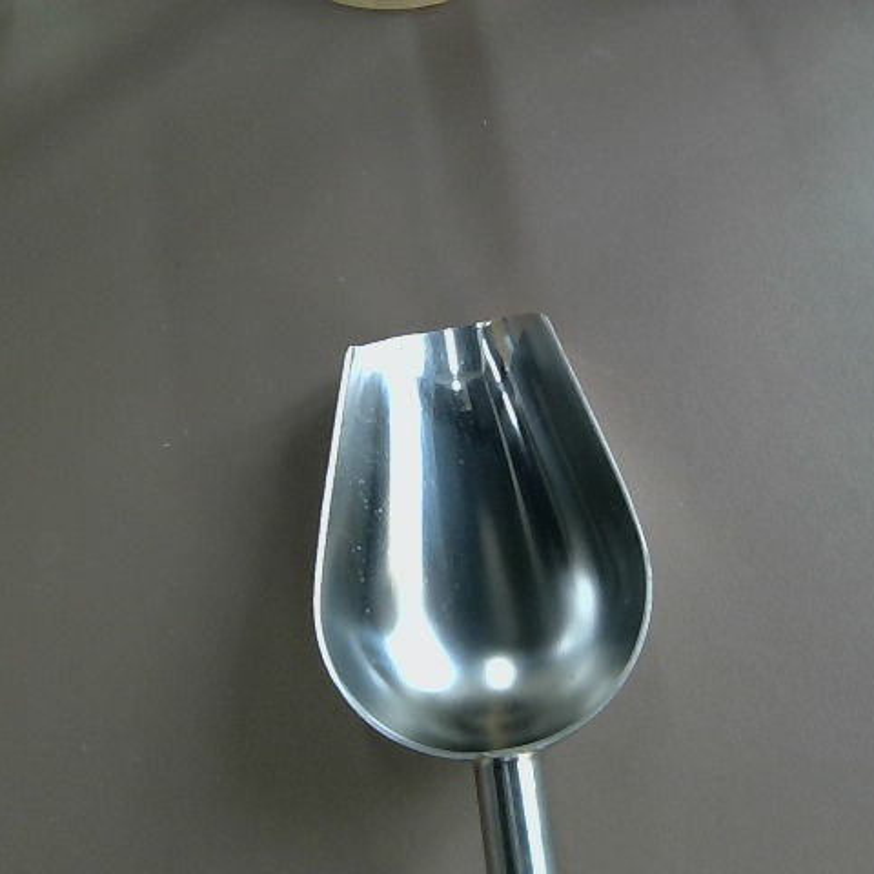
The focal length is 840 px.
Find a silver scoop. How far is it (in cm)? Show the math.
Position in the image: (483, 574)
Edges: (315, 594), (649, 594)
Span in the image = 649 - 315 = 334 px
Physical span: about 9.4 cm
Distance = focal length * physical span / span in the image = 840 * 9.4 / 334 = 23.6 cm
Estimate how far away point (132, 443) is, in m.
0.310
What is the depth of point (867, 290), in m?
0.288
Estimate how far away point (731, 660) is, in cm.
26.5
